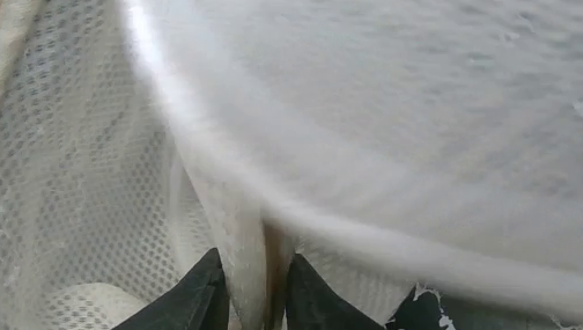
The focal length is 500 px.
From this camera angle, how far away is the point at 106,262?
169 mm

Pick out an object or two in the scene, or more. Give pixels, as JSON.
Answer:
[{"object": "laundry bag", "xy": [71, 188]}]

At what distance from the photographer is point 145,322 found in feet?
0.29

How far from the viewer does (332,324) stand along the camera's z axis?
0.09 m

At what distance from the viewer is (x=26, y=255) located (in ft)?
0.51

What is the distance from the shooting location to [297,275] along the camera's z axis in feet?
0.40

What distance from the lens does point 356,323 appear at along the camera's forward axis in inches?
3.55

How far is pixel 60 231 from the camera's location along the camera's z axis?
0.16m

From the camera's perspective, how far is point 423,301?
0.25 meters
